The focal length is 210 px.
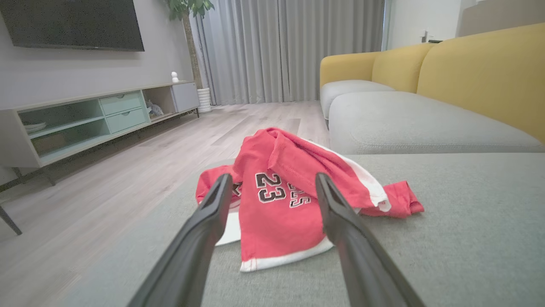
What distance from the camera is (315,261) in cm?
22.1

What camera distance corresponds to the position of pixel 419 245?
221 millimetres

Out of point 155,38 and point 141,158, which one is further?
point 155,38

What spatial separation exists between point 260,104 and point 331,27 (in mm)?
1604

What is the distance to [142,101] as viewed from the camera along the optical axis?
1.96 m

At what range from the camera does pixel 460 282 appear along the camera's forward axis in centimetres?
18.6

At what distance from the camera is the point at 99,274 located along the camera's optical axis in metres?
0.24

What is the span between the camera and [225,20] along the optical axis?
332.2 centimetres

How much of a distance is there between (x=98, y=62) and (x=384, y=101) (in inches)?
94.50

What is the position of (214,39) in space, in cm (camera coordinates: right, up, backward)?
(-98.1, 207.7, -345.7)

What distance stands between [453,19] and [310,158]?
6.777 feet

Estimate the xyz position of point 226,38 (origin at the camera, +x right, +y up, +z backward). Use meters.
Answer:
(-0.772, 2.077, -3.424)

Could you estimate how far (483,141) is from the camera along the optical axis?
1.842 ft

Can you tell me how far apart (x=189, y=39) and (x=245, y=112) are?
4.232 ft

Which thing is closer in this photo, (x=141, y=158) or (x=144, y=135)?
(x=141, y=158)

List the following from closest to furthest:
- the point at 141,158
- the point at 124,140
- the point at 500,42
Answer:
the point at 500,42, the point at 141,158, the point at 124,140

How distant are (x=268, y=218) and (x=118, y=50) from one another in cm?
266.9

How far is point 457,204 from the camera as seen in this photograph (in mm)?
266

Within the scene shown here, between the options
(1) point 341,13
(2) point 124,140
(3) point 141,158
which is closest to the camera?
(3) point 141,158

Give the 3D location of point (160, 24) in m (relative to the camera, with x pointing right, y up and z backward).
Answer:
(-1.451, 1.786, -2.612)

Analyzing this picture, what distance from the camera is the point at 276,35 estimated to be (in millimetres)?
3294

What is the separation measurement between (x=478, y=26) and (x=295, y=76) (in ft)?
8.21
